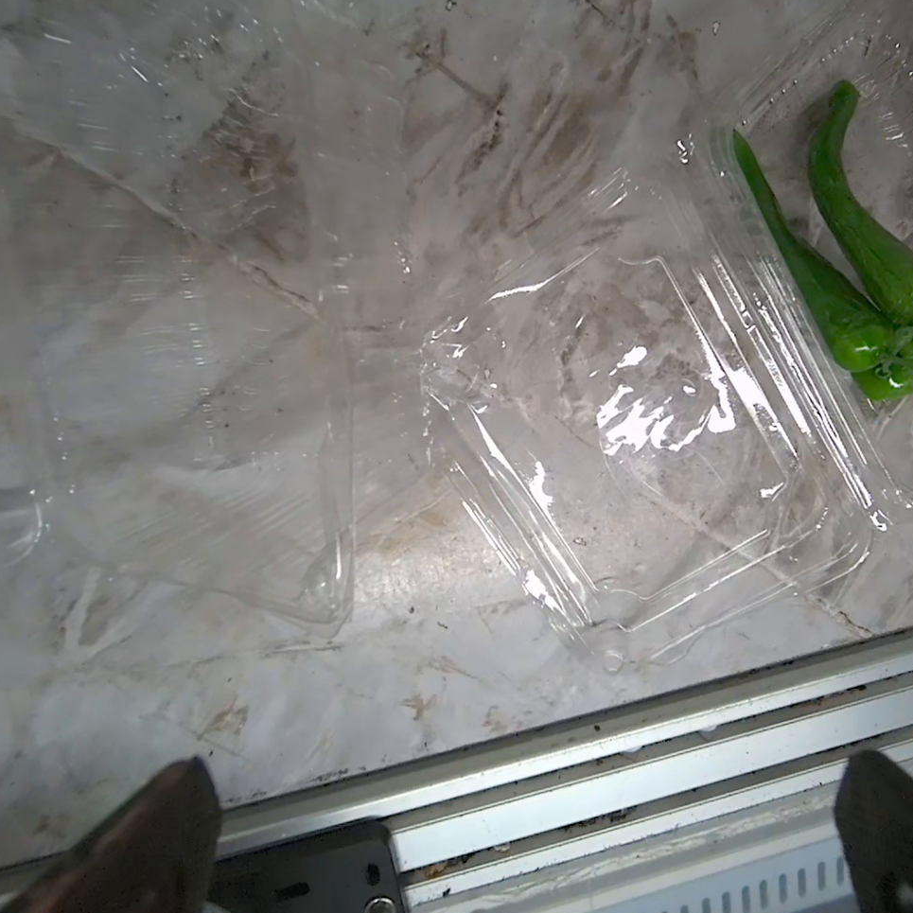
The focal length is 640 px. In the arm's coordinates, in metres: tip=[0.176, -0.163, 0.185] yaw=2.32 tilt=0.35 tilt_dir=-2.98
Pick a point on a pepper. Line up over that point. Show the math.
Pepper: at (853, 327)
Spot straight below the gripper: (446, 474)
Gap right in the picture ≈ 0.159 m
Gap up in the picture ≈ 0.057 m
Picture right, in the arm's axes = (cos(yaw), sin(yaw)) = (cos(2.32), sin(2.32)) = (-0.681, 0.732)
Picture up, in the arm's axes = (-sin(yaw), cos(yaw)) = (-0.732, -0.681)
Move = gap right × picture right + gap up × picture up = 0.159 × (-0.681, 0.732) + 0.057 × (-0.732, -0.681) = (-0.150, 0.078) m
New position = tip + move = (0.176, -0.163) + (-0.150, 0.078) = (0.026, -0.085) m
Distance to move = √((-0.150)² + 0.078²) = 0.169 m
Lined up before moving (within 0.02 m)? 0.169 ≥ 0.02, so no
